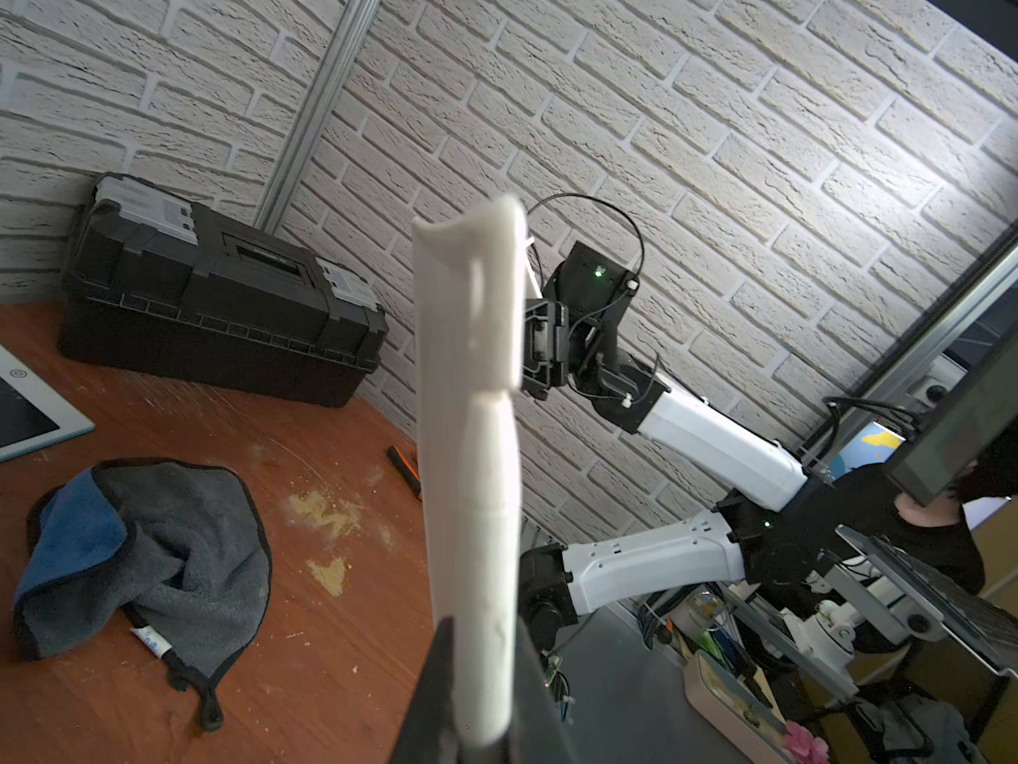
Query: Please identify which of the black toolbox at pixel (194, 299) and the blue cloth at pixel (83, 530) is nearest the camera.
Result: the blue cloth
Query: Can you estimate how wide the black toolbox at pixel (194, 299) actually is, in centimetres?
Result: approximately 22.2 cm
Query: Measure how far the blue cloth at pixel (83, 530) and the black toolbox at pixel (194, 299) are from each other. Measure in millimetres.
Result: approximately 278 mm
